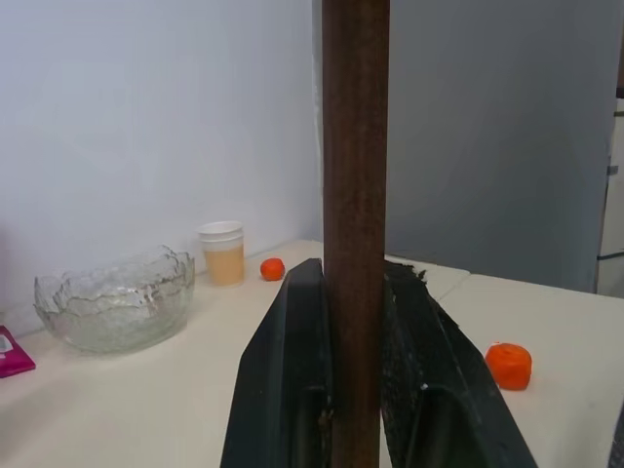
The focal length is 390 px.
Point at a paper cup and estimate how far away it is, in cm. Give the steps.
Pixel: (221, 238)
Edges: (205, 256), (242, 252)
Apparent size = sqrt((242 - 205)^2 + (256 - 252)^2) = 37 px
Actual size ≈ 6.1 cm
Distance = focal length * actual size / apparent size = 390 * 6.1 / 37 = 64.3 cm
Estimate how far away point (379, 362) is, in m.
0.077
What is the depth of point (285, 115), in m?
0.800
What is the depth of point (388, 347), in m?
0.072
